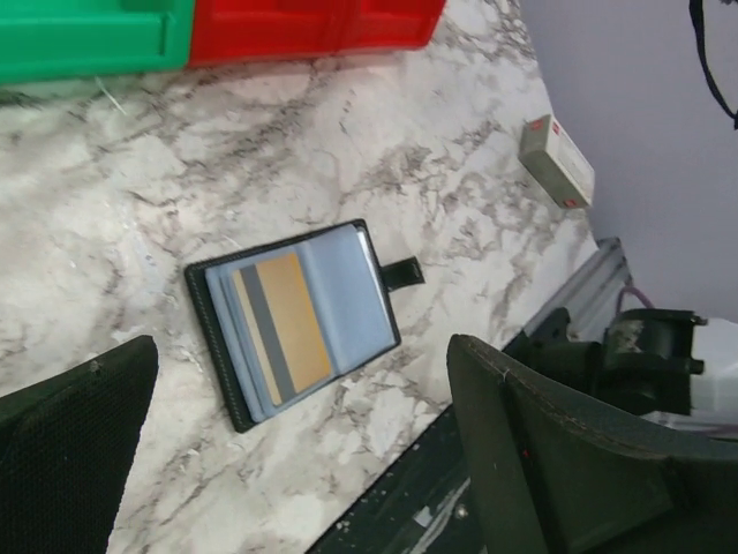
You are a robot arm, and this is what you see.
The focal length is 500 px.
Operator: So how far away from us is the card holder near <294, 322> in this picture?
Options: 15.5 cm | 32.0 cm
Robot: 32.0 cm
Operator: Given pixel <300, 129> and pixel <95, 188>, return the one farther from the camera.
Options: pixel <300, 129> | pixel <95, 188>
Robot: pixel <300, 129>
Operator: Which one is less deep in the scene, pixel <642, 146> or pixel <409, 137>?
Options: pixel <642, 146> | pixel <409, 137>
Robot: pixel <409, 137>
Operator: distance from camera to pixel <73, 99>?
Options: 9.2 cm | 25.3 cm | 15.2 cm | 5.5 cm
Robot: 25.3 cm
